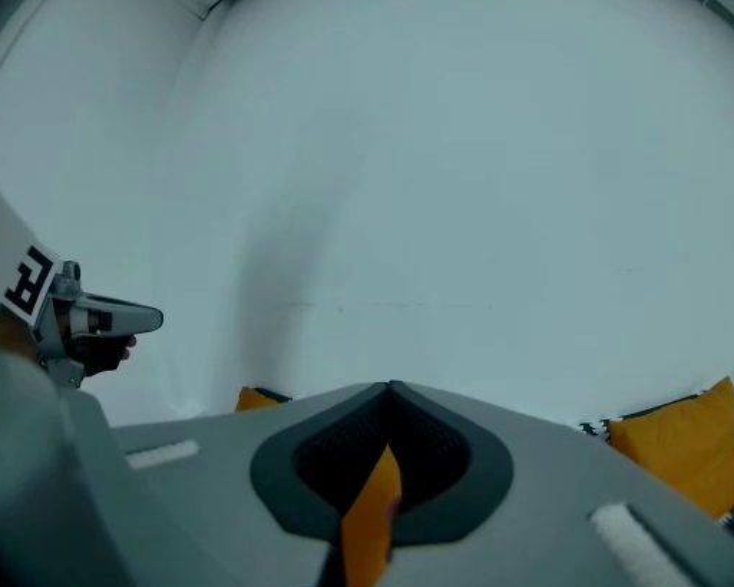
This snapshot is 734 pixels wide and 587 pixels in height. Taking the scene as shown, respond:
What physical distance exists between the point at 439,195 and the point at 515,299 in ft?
0.86

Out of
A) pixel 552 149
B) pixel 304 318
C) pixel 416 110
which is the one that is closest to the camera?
pixel 552 149

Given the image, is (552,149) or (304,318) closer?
(552,149)

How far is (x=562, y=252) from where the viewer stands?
0.32 metres

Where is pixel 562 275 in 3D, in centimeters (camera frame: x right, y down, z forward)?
(38.5, -3.0, 32.9)

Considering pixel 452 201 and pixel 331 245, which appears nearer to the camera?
pixel 452 201

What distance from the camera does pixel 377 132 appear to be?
41.5cm

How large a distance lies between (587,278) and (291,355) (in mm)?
728

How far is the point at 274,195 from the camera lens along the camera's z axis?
1.731ft

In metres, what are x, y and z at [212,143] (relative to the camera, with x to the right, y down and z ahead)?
(-0.567, -0.519, 0.597)

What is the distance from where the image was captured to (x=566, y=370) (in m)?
0.34

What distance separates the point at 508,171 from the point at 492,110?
0.14 metres

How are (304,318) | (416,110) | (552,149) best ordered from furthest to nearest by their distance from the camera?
(304,318)
(416,110)
(552,149)

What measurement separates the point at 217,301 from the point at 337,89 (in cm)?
72.6

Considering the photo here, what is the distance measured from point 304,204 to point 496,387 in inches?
24.24

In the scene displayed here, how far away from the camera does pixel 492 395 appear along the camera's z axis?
411 mm

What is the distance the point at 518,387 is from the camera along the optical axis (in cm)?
38.8

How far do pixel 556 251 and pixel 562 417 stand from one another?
39.0 centimetres

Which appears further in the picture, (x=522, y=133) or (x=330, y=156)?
(x=330, y=156)

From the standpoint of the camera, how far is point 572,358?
338mm

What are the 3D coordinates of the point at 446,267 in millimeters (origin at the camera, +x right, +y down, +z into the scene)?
(159, -53, 412)

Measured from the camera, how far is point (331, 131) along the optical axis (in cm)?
45.0

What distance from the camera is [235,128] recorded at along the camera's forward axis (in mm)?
554
